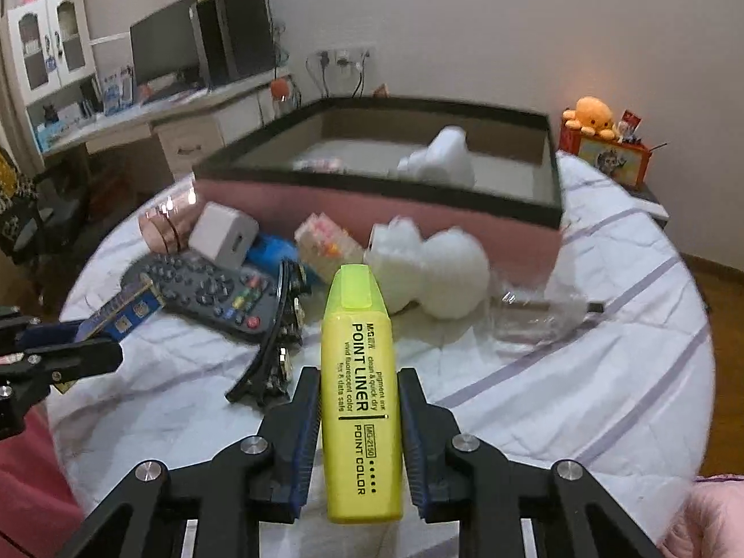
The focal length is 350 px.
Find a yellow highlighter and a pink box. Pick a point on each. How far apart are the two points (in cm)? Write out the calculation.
Yellow highlighter: at (361, 402), depth ~ 10.0 cm
Pink box: at (392, 208), depth ~ 20.7 cm
Gap in the image plane ~ 8.4 cm
Depth gap = 20.7 - 10.0 = 10.7 cm
Distance = sqrt(gap in the image plane**2 + depth gap**2) = sqrt(8.4**2 + 10.7**2) = 13.6 cm
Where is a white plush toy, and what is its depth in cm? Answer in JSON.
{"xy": [432, 271], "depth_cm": 17.2}
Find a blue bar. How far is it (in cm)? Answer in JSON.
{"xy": [126, 311], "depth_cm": 15.2}
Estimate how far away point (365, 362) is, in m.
0.110
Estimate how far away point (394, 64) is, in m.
1.158
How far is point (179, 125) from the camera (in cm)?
99.3
